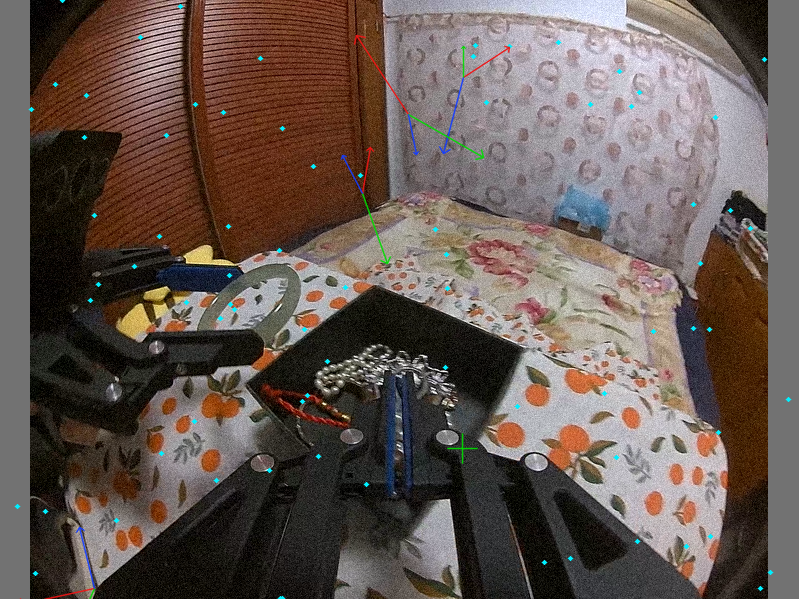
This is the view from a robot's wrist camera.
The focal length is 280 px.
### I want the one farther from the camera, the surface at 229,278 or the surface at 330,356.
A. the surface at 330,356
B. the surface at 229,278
A

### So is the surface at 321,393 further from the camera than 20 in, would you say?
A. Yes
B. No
B

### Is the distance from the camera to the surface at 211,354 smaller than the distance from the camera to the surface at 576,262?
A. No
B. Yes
B

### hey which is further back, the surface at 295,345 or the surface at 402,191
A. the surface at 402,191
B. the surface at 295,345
A

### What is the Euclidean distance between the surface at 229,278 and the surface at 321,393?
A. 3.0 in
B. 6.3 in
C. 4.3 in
C

